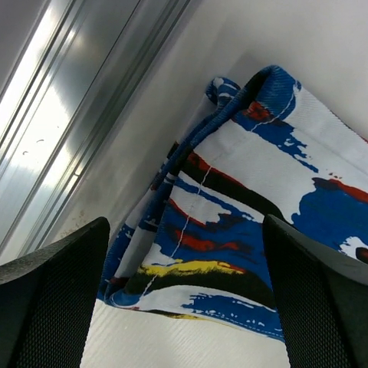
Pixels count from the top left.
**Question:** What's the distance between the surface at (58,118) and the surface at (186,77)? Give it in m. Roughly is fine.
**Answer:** 0.07 metres.

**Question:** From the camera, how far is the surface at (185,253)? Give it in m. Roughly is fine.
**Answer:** 0.15 metres.

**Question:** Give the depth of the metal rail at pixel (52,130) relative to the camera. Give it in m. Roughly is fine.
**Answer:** 0.15 metres.

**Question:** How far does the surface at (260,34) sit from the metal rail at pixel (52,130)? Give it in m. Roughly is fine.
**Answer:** 0.11 metres.

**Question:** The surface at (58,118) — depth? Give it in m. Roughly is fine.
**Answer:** 0.15 metres.

